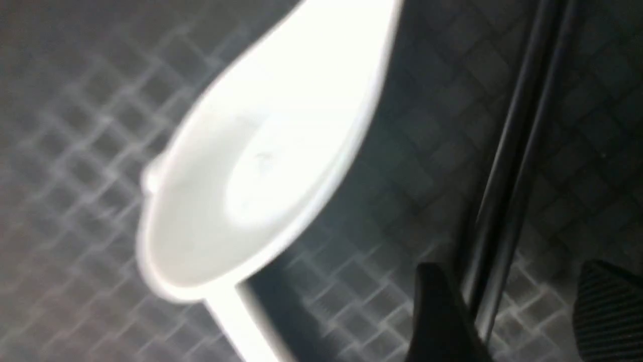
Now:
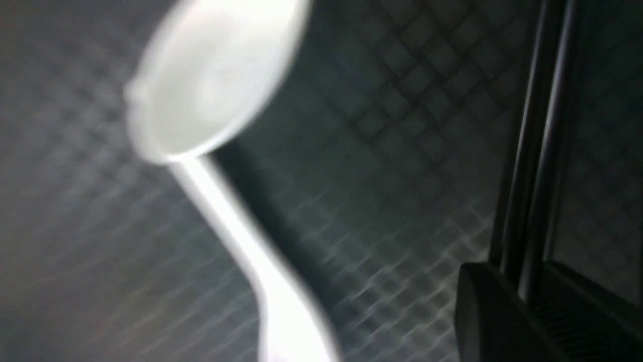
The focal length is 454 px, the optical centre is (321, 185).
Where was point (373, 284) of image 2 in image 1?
out of view
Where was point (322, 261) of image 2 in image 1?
out of view
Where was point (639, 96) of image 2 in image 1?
out of view
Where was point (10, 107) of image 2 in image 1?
out of view
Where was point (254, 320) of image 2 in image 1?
out of view
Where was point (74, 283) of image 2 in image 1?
out of view
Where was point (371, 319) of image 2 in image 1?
out of view
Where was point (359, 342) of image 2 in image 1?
out of view
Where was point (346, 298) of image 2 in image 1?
out of view
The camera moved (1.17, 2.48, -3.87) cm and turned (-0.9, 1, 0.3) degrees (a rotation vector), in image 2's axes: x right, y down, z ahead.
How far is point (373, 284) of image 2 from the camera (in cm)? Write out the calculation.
Same point in image 1: out of view, so can't triangulate
Estimated depth ≈ 17.8 cm
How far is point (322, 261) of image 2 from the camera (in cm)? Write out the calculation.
Same point in image 1: out of view, so can't triangulate
Estimated depth ≈ 17.4 cm
